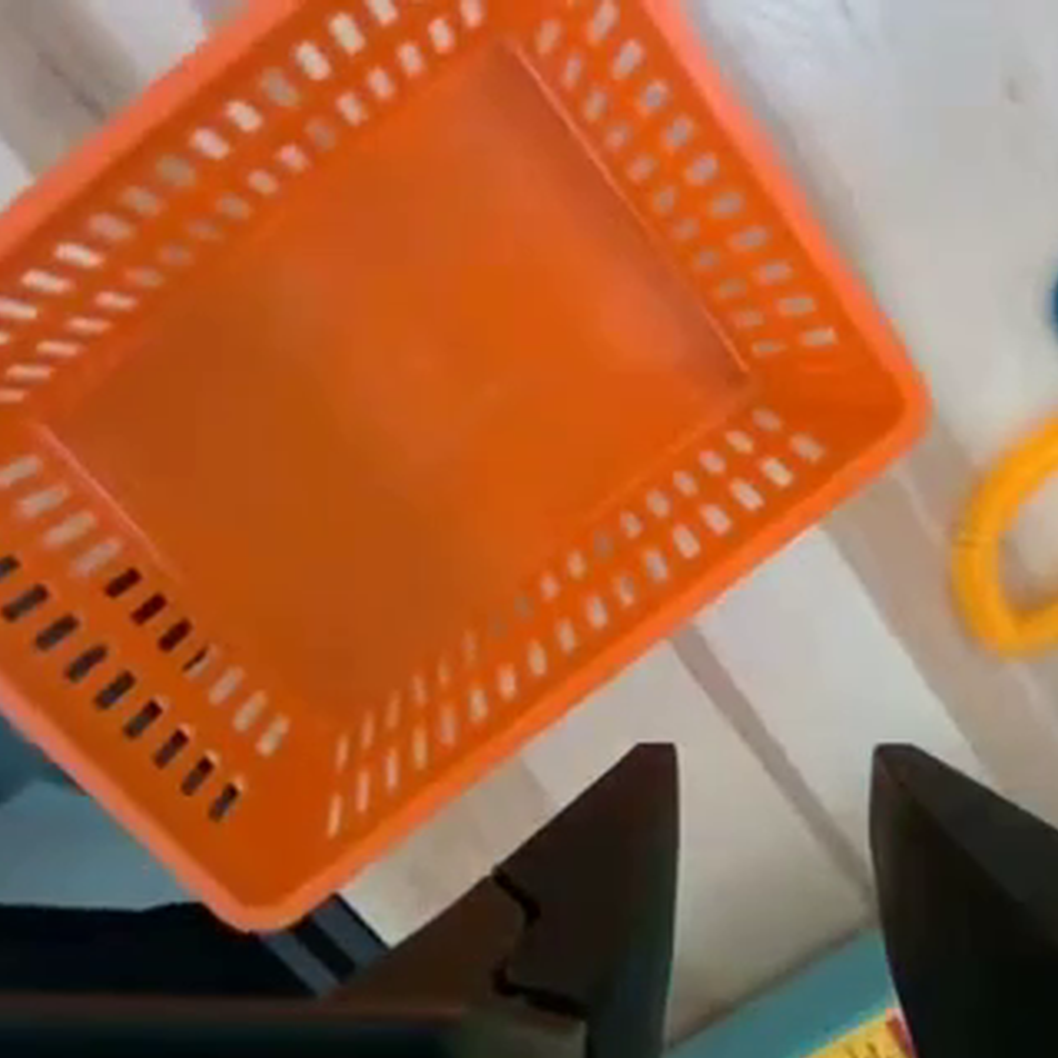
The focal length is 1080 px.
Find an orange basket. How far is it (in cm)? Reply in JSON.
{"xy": [346, 432], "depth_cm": 22.5}
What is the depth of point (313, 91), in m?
0.178
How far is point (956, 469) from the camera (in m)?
0.247
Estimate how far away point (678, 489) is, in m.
0.224
